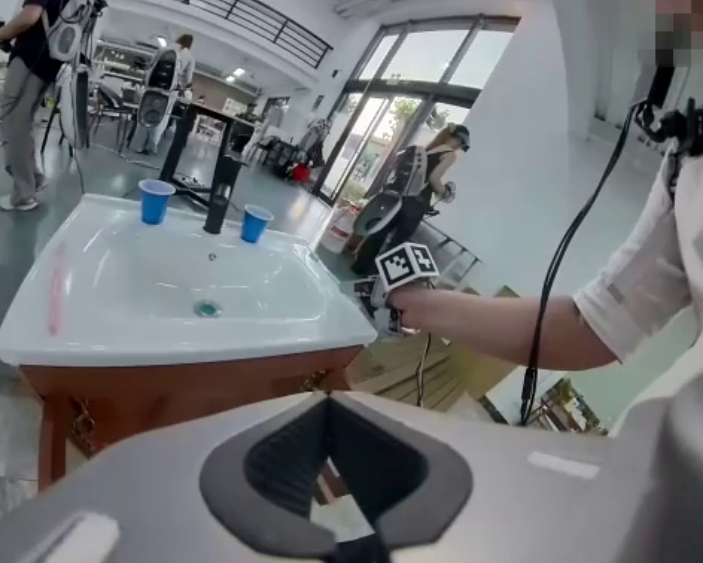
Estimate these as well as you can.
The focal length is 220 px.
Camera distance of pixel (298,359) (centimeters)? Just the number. 36.4
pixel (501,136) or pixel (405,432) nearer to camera pixel (405,432)
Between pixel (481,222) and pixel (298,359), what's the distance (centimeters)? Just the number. 232.4
